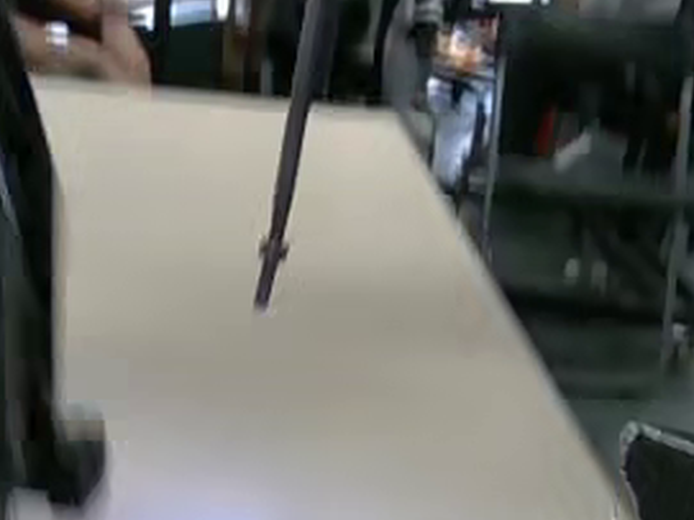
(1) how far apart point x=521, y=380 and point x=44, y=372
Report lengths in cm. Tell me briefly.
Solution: It's about 22.7 centimeters.
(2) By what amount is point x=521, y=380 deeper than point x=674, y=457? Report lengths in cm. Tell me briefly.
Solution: Point x=521, y=380 sits 23.1 centimeters further back.
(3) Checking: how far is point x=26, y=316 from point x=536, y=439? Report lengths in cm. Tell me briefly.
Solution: Roughly 20.4 centimeters.
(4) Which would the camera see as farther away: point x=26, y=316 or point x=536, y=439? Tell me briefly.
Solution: Point x=536, y=439 is more distant.
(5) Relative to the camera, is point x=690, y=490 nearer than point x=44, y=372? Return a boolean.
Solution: True
